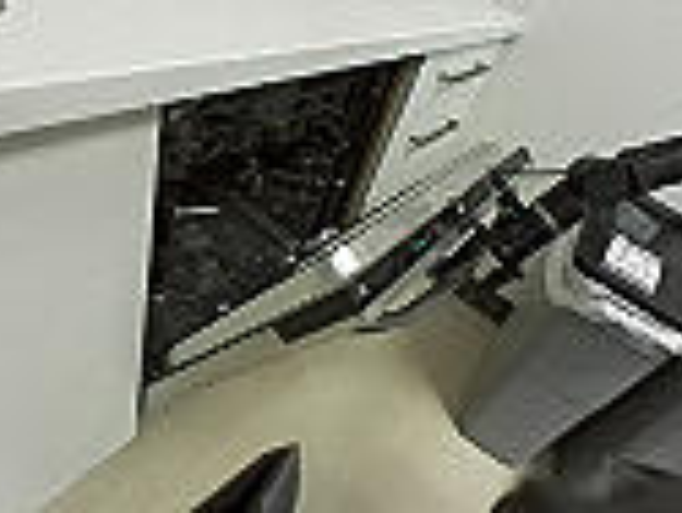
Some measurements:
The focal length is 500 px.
[request] Measure how far the spot at pixel (231,450) and the spot at pixel (450,422) are from each other. Use centimeters. Say it as you would aloud.
[reply] Fifty-nine centimetres.
[request] Give me the depth of the spot at pixel (450,422). Use centimeters. Say it as you would aloud.
[reply] One hundred thirty-five centimetres.
[request] Next: the spot at pixel (160,472) or the spot at pixel (608,319), which is closer to the camera?
[reply] The spot at pixel (608,319).
[request] Distance of the spot at pixel (68,177) from the lens in centimeters? Say it as you would aloud.
[reply] Fifty-two centimetres.
[request] Tell me how far into the scene the spot at pixel (231,450) sits, measured from the camera. Use centimeters. Say it as you would aloud.
[reply] One hundred fourteen centimetres.
[request] What's the range from the camera to the spot at pixel (630,417) in centimeters? Say it as you would aloud.
[reply] One hundred two centimetres.
